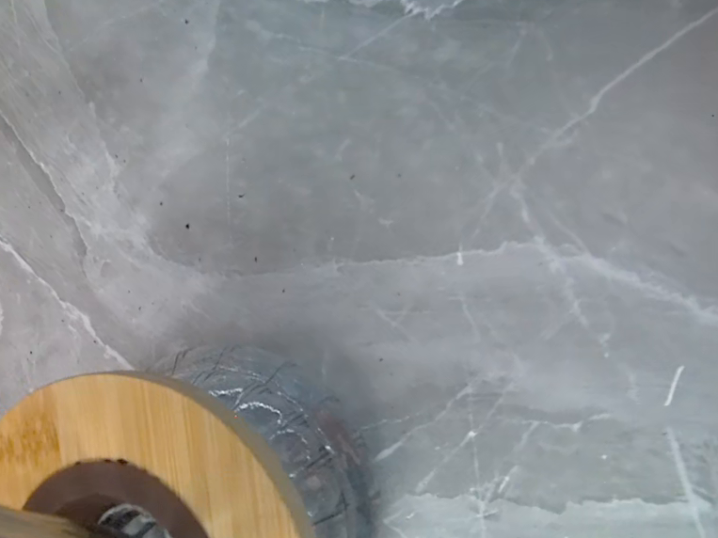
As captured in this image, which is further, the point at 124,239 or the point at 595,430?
the point at 124,239

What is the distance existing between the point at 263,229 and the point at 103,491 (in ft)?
0.42

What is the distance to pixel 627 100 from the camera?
23.5cm

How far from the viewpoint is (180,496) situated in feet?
0.44

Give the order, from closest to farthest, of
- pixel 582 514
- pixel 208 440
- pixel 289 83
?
pixel 208 440 → pixel 582 514 → pixel 289 83

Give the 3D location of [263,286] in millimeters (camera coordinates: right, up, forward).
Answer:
(-37, -6, 245)

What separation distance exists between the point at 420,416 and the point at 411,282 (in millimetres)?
44

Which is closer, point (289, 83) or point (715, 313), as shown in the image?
point (715, 313)

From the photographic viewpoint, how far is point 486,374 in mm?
233

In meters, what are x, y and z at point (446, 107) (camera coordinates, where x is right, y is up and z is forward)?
(0.025, 0.050, 0.242)

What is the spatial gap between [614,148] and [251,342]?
0.425ft

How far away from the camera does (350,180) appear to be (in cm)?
24.4

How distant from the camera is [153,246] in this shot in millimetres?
253

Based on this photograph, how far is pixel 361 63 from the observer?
0.25m

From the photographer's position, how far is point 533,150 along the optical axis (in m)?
0.24

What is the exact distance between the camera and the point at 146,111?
25.7 cm

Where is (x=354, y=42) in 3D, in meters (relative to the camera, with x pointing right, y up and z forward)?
(-0.005, 0.075, 0.247)

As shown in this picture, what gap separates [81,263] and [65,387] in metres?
0.13

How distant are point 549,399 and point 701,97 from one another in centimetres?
9.3

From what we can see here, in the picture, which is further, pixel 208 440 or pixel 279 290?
pixel 279 290

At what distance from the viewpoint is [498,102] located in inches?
9.43

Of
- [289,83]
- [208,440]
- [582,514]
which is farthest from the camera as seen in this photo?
[289,83]
